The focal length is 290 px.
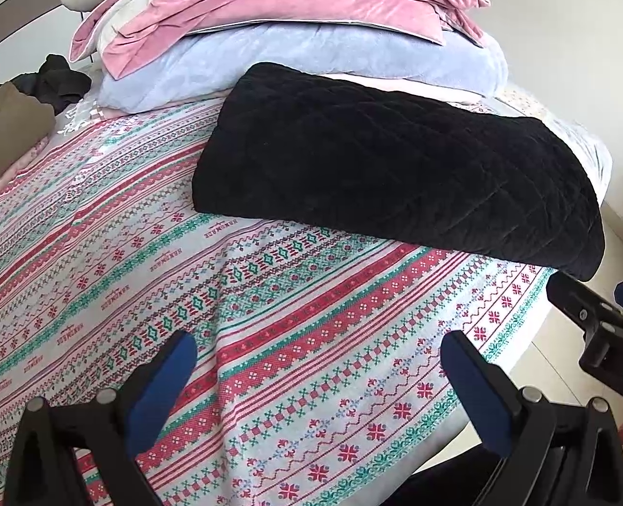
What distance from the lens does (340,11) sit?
0.383 m

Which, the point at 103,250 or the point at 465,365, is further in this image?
the point at 103,250

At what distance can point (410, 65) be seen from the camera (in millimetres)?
460

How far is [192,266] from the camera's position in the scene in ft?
0.877

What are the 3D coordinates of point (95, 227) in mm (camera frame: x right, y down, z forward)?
(-265, -34, 288)

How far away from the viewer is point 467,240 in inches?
10.67

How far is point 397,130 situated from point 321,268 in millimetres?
156

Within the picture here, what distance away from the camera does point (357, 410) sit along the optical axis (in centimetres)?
20.3

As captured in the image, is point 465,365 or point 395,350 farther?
point 395,350

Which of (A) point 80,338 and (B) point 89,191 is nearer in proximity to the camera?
(A) point 80,338

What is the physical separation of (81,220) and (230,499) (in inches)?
14.00

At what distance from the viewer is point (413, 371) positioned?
22.4 cm

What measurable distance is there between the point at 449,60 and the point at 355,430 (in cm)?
63.8

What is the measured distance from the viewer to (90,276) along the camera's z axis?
0.829 ft

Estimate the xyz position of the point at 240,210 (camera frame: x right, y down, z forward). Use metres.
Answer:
(-0.070, -0.042, 0.282)

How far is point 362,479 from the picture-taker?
17.1 centimetres

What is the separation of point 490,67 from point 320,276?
62.7 centimetres

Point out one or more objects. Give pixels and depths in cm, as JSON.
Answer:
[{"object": "patterned bed sheet", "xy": [281, 332], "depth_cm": 23.7}, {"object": "black quilted garment", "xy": [395, 166], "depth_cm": 25.8}]
